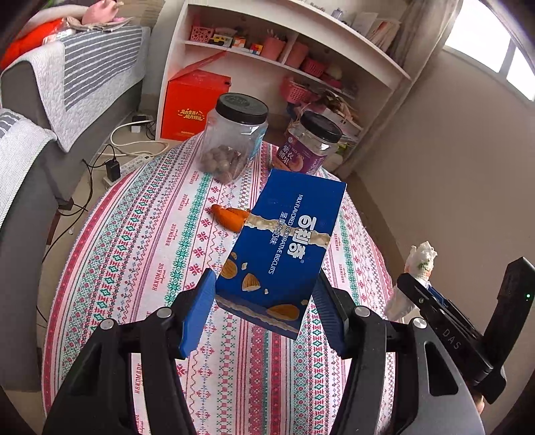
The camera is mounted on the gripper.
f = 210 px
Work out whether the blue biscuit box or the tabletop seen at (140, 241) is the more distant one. The tabletop
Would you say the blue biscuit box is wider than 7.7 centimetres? No
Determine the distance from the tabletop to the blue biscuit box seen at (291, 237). 24.9 centimetres
